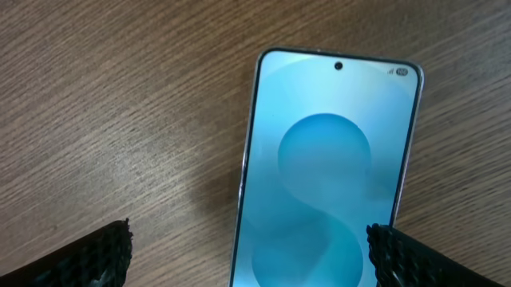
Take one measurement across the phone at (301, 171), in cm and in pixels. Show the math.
True size ~ 7.1 cm
Endpoints: (242, 163), (401, 185)
Apparent size = sqrt((401 - 242)**2 + (185 - 163)**2) = 161 px
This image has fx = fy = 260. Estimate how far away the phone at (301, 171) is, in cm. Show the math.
Distance from the camera = focal length * true size / apparent size = 260 * 7.1 / 161 = 11.5 cm
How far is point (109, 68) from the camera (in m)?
0.128
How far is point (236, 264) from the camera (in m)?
0.126
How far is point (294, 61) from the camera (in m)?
0.111
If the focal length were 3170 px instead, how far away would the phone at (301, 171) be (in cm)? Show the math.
Distance from the camera = focal length * true size / apparent size = 3170 * 7.1 / 161 = 139.8 cm
